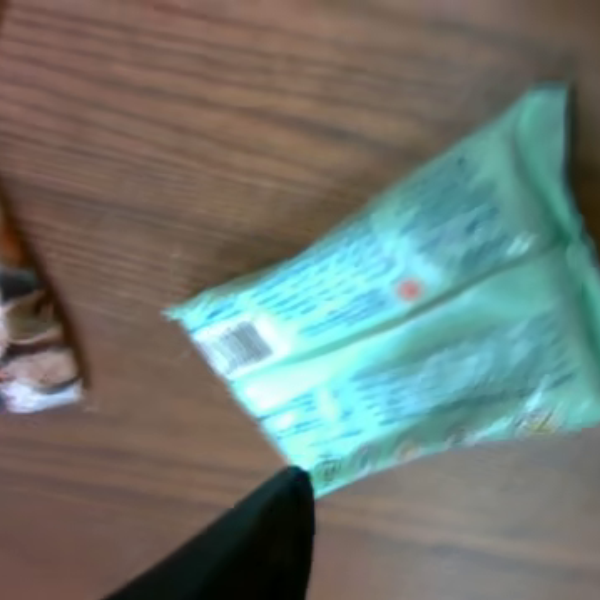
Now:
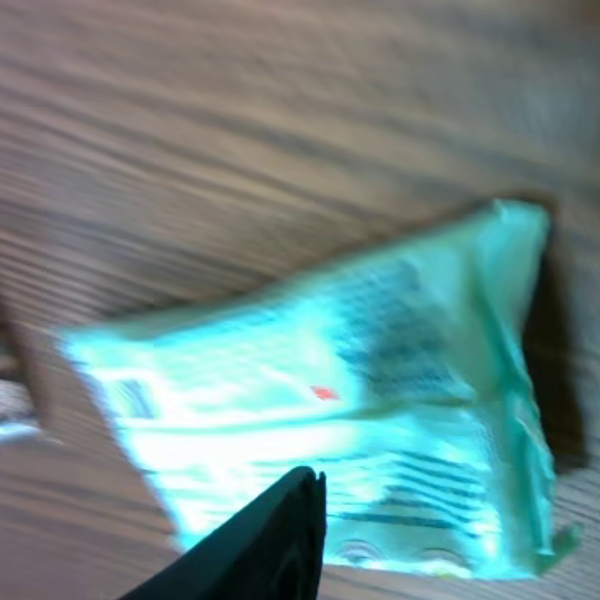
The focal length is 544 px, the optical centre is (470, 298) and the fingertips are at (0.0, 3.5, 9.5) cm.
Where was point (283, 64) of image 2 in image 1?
[314, 59]
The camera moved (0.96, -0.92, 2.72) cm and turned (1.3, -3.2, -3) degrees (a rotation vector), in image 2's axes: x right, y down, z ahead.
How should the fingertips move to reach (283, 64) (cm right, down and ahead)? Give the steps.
Match in image 1: (314, 59)
Lens distortion: small
With the camera's turn undone = (314, 59) rotated by (-1.3, 3.2, 3) degrees = (360, 70)
Parallax in x = 360 - 283 = 77 px
Pixels from centre = 360 - 470 = -110 px
Depth = (focal length * move right - pixels from centre * move ahead) / parallax = (544 * 0.96 - (-110) * 2.72) / 77 = (522.24 - (-299.2)) / 77 = 821.44 / 77 = 10.7 cm
Right of the camera = (x - centre x) * depth / focal length = (283 - 470) * 10.7 / 544 = -3.7 cm
Down from the camera = (y - centre y) * depth / focal length = (64 - 298) * 10.7 / 544 = -4.6 cm
From the fingertips = (right, down, depth) - fingertips = (-3.7, -4.6, 10.7) - (0.0, 3.5, 9.5) = (-3.7, -8.1, 1.2) cm
Between the fingers? no
